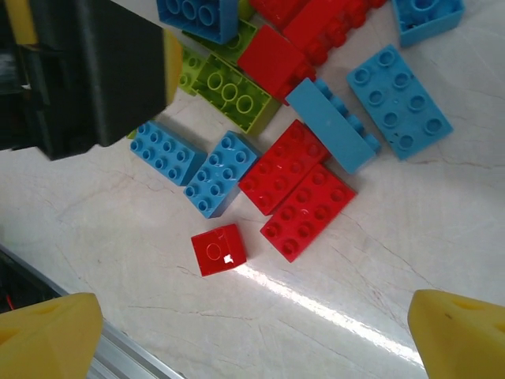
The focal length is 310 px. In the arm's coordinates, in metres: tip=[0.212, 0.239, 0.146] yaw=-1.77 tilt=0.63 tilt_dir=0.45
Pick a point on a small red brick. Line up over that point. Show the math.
Small red brick: at (218, 249)
Where the gripper would land: (332, 244)
Error right in the picture ~ -0.081 m
Error up in the picture ~ -0.004 m
Picture right, in the arm's axes = (cos(yaw), sin(yaw)) = (cos(-1.77), sin(-1.77)) = (-0.198, -0.980)
Picture up, in the arm's axes = (-sin(yaw), cos(yaw)) = (0.980, -0.198)
Move = error right * picture right + error up * picture up = -0.081 * (-0.198, -0.980) + (-0.004) * (0.980, -0.198) = (0.012, 0.080) m
New position = tip + move = (0.212, 0.239) + (0.012, 0.080) = (0.224, 0.319) m
Length of the move = sqrt(0.012**2 + 0.080**2) = 0.081 m
Lined up to begin with (within 0.02 m)? 0.081 >= 0.02, so no
